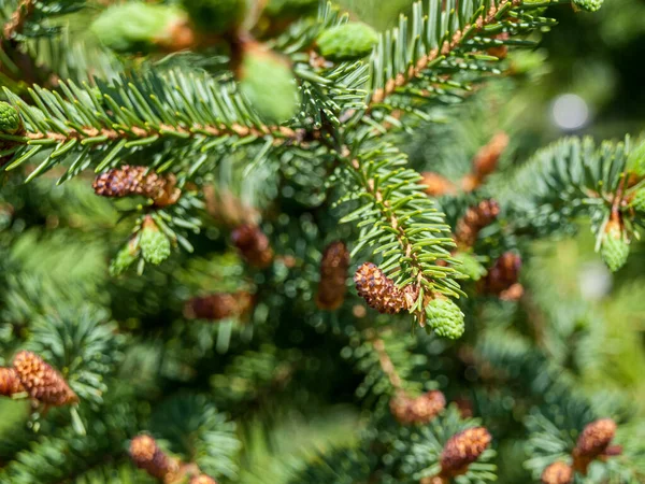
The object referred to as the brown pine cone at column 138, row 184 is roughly 2.3 cm long.
